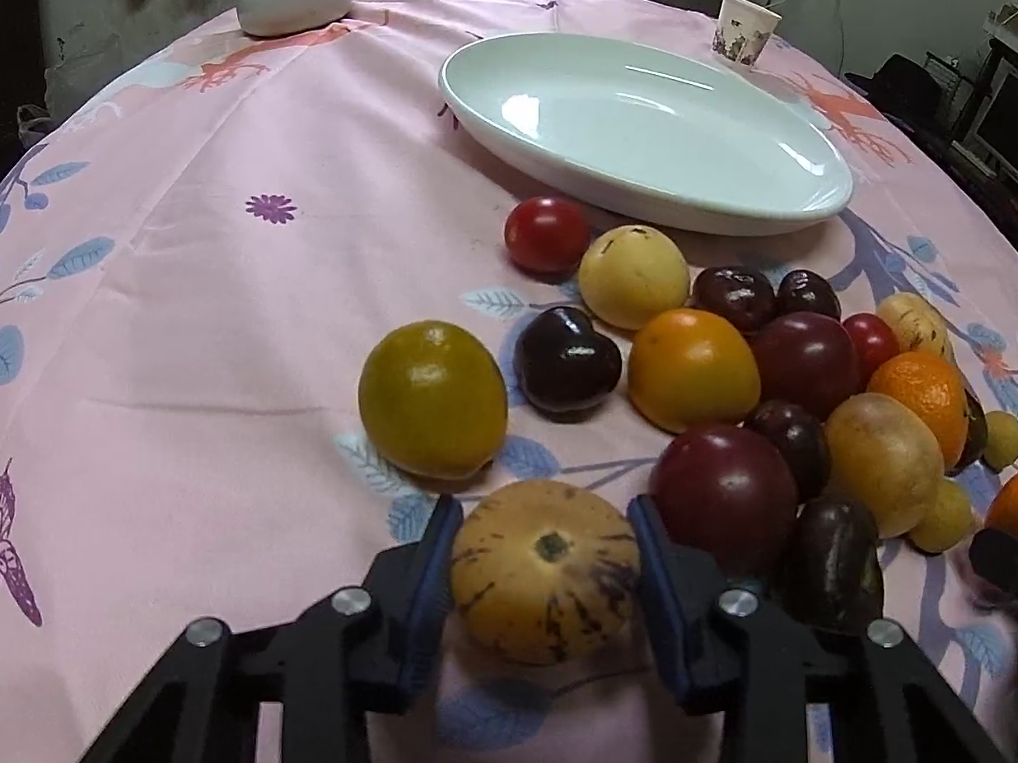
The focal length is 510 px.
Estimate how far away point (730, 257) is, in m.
0.224
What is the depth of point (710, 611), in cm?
7.6
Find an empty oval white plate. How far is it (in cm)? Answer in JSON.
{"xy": [824, 183], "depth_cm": 25.8}
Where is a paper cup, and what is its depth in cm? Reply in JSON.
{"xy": [745, 30], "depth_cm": 42.9}
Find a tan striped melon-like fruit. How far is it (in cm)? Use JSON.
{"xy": [547, 571], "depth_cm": 9.0}
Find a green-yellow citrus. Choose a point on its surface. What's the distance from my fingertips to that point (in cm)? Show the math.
Where the fingertips would meet: pixel (542, 510), depth ≈ 13.1 cm
Green-yellow citrus: pixel (431, 397), depth ≈ 11.6 cm
Forward = object depth - fingertip depth = 11.6 - 13.1 = -1.5 cm
Right of the fingertips ≈ -2.6 cm
Down from the fingertips ≈ -3.0 cm
Total distance = sqrt(forward^2 + right^2 + down^2) = sqrt((-1.5)^2 + (-2.6)^2 + (-3.0)^2) = 4.2 cm
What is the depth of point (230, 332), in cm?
15.5
